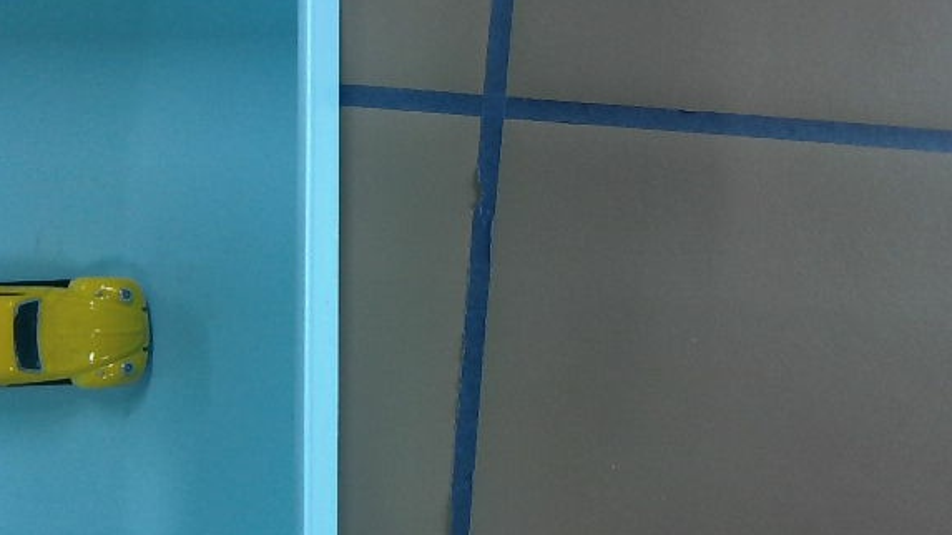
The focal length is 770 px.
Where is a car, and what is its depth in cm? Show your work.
Position in the image: (47, 334)
Edges: (46, 284), (48, 385)
Apparent span = √((48 − 46)² + (385 − 284)²) = 101 px
True span ≈ 4.3 cm
Depth = focal length × true span ÷ apparent span = 770 × 4.3 ÷ 101 = 32.8 cm
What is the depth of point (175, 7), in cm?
35.6
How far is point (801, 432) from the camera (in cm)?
35.4
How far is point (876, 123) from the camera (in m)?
0.357
